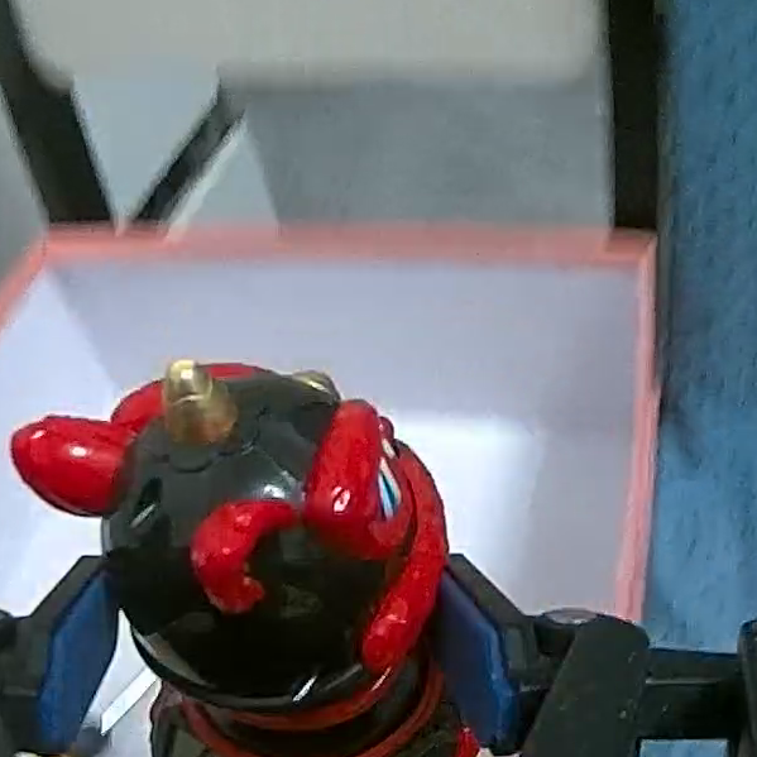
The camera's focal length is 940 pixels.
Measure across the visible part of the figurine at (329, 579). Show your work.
True size ≈ 4.4 cm
Opposite edges: (148, 662), (445, 527)
Size in the image = sqrt((445 - 148)^2 + (662 - 527)^2) = 326 px
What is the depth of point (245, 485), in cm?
11.7
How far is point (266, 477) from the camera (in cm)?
11.7
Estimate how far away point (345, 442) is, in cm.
11.9
